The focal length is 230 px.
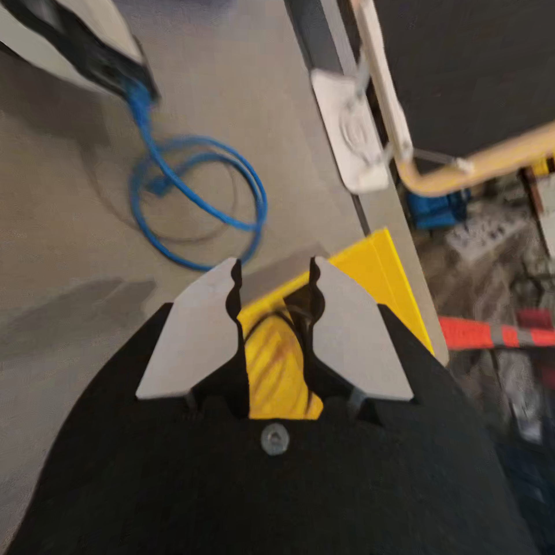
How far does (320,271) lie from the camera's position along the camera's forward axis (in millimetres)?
112

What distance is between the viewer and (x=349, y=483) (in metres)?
0.043

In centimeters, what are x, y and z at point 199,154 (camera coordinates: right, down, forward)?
(-10.0, -15.7, 29.7)

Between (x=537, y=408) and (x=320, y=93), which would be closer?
(x=320, y=93)

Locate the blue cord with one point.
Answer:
(192,197)

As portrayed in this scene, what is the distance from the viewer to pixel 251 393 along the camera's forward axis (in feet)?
0.955

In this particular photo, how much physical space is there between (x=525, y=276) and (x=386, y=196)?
4.725 meters

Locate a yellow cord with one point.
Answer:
[270,360]

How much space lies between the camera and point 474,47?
28.8 cm

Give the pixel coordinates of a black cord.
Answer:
(279, 313)

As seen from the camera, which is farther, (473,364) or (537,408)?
(537,408)

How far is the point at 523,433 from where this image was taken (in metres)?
2.707

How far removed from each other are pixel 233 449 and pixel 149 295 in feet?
0.779

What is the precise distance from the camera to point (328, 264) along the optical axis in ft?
0.389

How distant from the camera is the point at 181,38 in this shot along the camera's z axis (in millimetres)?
302

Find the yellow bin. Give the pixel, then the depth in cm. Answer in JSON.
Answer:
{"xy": [375, 270], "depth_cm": 35.5}

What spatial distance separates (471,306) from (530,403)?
6.239 feet

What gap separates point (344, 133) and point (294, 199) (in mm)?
207

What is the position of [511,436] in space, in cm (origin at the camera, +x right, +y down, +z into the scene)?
(248.8, 168.6, 247.6)

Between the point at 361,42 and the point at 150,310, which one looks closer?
the point at 150,310

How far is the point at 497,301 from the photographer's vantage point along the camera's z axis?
9.424 ft
